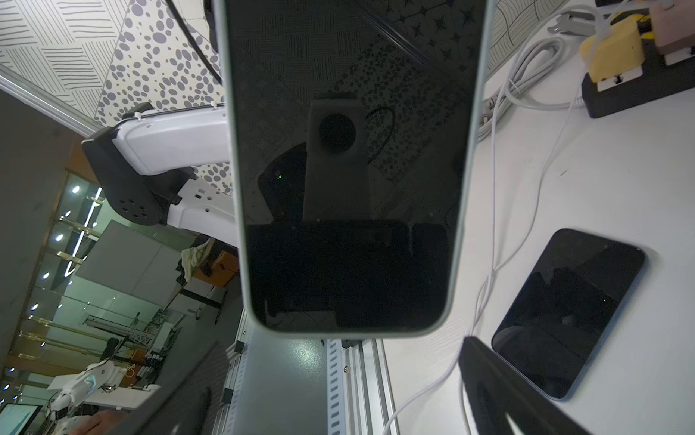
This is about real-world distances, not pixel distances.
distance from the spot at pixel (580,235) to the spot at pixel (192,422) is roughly 353 mm
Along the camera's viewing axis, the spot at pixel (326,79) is 68 mm out.
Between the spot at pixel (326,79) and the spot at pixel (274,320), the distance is 74 mm.
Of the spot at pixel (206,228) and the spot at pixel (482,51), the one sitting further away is the spot at pixel (206,228).
